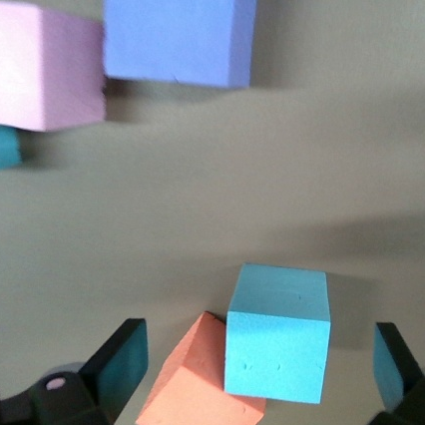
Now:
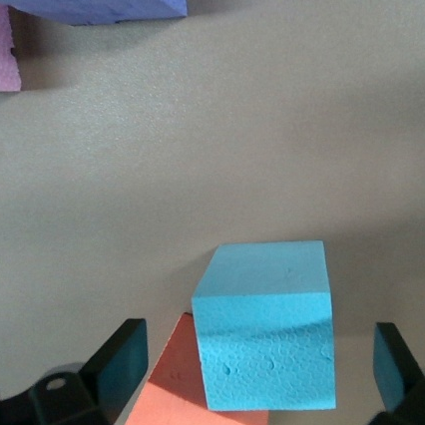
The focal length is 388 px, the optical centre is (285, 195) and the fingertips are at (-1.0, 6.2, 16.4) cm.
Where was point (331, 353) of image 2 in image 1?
[323, 364]
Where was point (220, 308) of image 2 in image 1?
[247, 321]
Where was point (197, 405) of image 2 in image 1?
[216, 388]
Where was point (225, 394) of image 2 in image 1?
[240, 383]
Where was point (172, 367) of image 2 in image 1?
[197, 355]
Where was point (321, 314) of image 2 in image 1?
[321, 335]
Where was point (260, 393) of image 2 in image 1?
[266, 385]
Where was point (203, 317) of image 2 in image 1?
[233, 326]
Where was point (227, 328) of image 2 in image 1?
[250, 336]
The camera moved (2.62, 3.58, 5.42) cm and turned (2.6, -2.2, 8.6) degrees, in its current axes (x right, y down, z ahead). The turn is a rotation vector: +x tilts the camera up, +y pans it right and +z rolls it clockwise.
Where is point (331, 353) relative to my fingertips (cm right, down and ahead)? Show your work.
In image 1: (323, 364)
Lens distortion: small
Corrected for the turn = (323, 364) rotated by (-2.6, 2.2, -8.6) degrees = (366, 377)
Disparity in x = 366 − 331 = 35 px
Pixels from centre = 366 − 285 = 81 px
Depth = (focal length × move right − pixels from centre × move ahead) / disparity = (388 × 2.62 − 81 × 5.42) / 35 = (1016.56 − 439.02) / 35 = 577.54 / 35 = 16.5 cm
Right of the camera = (x − centre x) × depth / focal length = (331 − 285) × 16.5 / 388 = 2.0 cm
Down from the camera = (y − centre y) × depth / focal length = (353 − 195) × 16.5 / 388 = 6.7 cm
Offset = (right, down, depth) − fingertips = (2.0, 6.7, 16.5) − (-1.0, 6.2, 16.4) = (3.0, 0.5, 0.1) cm
Between the fingers? maybe
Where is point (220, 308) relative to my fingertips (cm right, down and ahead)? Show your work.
In image 1: (247, 321)
Lens distortion: small
Corrected for the turn = (247, 321) rotated by (-2.6, 2.2, -8.6) degrees = (282, 344)
Disparity in x = 282 − 220 = 62 px
Pixels from centre = 282 − 285 = -3 px
Depth = (focal length × move right − pixels from centre × move ahead) / disparity = (388 × 2.62 − (-3) × 5.42) / 62 = (1016.56 − (-16.26)) / 62 = 1032.82 / 62 = 16.7 cm
Right of the camera = (x − centre x) × depth / focal length = (220 − 285) × 16.7 / 388 = -2.8 cm
Down from the camera = (y − centre y) × depth / focal length = (308 − 195) × 16.7 / 388 = 4.9 cm
Offset = (right, down, depth) − fingertips = (-2.8, 4.9, 16.7) − (-1.0, 6.2, 16.4) = (-1.8, -1.3, 0.3) cm
Between the fingers? maybe
